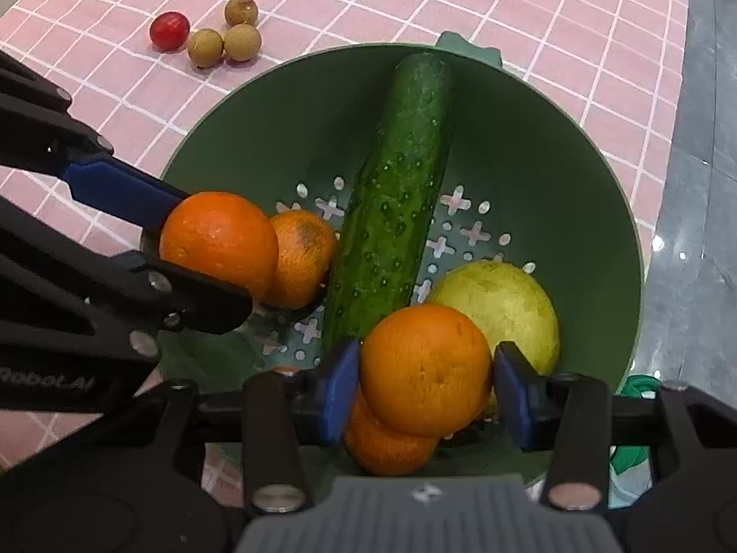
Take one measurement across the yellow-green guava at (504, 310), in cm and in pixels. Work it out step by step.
Real size ~ 5.8 cm
Edges: (453, 269), (559, 353)
Size in the image = sqrt((559 - 453)**2 + (353 - 269)**2) = 135 px
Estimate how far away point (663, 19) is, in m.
0.396
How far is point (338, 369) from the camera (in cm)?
11.4
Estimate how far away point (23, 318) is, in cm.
6.9
